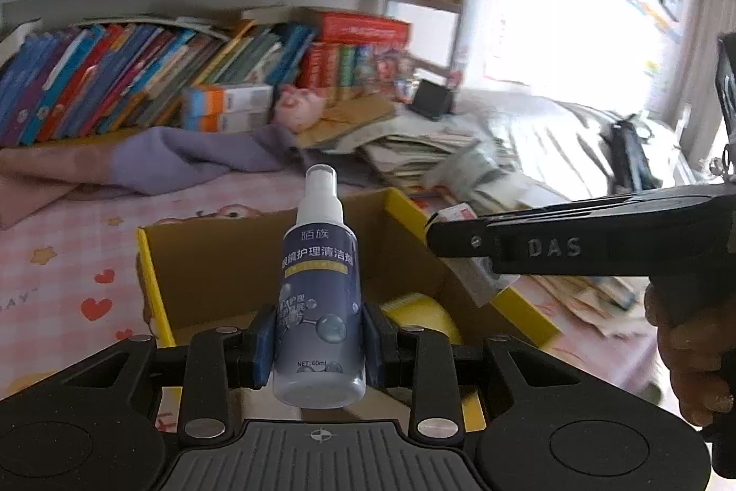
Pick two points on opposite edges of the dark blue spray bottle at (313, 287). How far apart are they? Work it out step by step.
Actual size ≈ 2.8 cm
Edge pixels: (280, 288), (361, 286)
Apparent size = √((361 - 280)² + (288 - 286)²) = 81 px
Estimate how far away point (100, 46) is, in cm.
54.2
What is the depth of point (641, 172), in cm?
142.4
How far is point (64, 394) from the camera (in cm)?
6.1
